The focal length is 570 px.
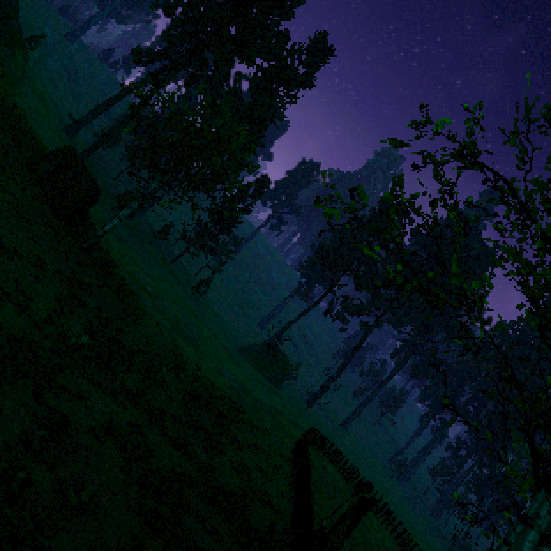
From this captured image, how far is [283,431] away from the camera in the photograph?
135 ft

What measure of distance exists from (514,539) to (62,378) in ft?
40.8

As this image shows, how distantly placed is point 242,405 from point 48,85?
188 ft

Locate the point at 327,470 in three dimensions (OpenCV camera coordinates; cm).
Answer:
(385, 1319, 4248)

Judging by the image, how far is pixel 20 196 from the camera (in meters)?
24.3

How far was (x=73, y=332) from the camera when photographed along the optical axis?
69.2ft

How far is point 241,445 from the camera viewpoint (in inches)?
1172

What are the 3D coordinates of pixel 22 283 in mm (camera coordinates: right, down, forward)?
(-8366, 85, 20117)

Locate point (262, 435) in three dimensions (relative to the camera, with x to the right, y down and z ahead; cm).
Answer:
(-62, 932, 3686)

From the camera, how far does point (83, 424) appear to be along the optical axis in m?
16.6

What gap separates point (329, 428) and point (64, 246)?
62061 mm

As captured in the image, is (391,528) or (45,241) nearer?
(45,241)

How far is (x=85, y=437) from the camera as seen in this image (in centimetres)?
1611

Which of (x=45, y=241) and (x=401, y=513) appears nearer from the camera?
(x=45, y=241)

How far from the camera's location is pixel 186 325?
160 ft

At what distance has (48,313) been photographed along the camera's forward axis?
20407 mm

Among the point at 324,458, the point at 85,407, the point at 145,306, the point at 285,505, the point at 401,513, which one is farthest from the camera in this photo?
the point at 401,513

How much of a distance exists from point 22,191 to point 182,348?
773 inches

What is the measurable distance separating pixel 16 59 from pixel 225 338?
135 feet

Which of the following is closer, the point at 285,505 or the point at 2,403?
the point at 2,403

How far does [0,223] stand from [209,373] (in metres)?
22.4

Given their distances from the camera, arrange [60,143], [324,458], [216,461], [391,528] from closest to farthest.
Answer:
[216,461] → [324,458] → [391,528] → [60,143]

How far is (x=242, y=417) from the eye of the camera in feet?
121
